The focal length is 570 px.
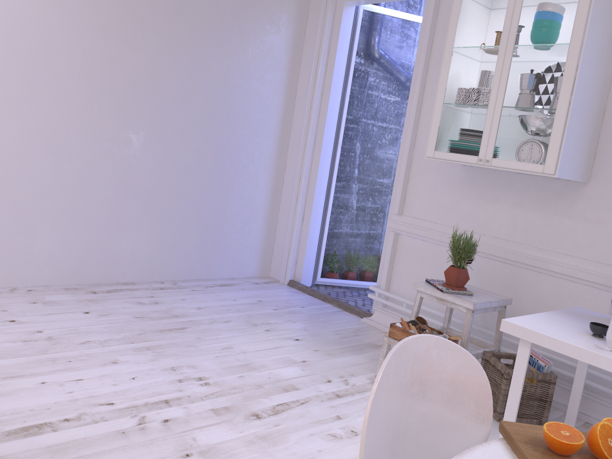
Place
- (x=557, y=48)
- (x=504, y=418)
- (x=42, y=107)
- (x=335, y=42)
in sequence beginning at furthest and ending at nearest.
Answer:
(x=335, y=42)
(x=42, y=107)
(x=557, y=48)
(x=504, y=418)

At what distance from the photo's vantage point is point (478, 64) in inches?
125

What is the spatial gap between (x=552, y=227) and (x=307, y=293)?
2.13m

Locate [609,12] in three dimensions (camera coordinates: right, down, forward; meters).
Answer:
(1.52, -1.09, 2.84)

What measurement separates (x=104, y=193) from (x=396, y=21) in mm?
2783

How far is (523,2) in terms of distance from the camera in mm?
2968

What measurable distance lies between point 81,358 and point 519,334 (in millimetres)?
2052

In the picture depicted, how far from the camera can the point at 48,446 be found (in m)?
2.07

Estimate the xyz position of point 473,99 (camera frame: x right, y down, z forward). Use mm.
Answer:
(935, -727, 3185)

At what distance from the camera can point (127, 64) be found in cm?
394

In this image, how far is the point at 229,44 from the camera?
4.43 metres

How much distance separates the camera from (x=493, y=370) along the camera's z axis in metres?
2.96

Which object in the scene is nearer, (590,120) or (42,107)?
(590,120)

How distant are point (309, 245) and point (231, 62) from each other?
5.34 ft

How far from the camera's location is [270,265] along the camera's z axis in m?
5.16

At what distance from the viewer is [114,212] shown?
411cm

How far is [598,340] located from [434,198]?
5.68 feet

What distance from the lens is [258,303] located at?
4.27 m

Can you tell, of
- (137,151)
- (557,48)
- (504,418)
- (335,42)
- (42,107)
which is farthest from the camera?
(335,42)

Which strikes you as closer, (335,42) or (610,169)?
(610,169)

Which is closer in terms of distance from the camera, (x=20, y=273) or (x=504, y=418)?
(x=504, y=418)

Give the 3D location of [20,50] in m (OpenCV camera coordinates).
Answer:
(-1.75, -1.09, 3.51)

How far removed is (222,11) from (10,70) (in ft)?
5.19
